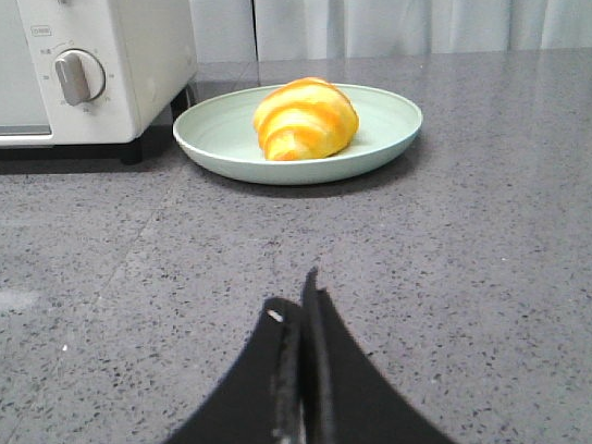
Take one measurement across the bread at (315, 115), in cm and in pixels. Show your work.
Actual size ≈ 7.7 cm
Edge pixels: (259, 144), (348, 99)
Size in the image = sqrt((348 - 259)^2 + (144 - 99)^2) = 100 px
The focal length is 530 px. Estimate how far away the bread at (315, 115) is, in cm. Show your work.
Distance = focal length * actual size / size in the image = 530 * 7.7 / 100 = 40.8 cm
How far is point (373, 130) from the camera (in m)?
0.46
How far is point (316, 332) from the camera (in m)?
0.09
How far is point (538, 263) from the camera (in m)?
0.28
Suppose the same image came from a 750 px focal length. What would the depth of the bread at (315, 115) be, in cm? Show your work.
Distance = focal length * actual size / size in the image = 750 * 7.7 / 100 = 57.8 cm
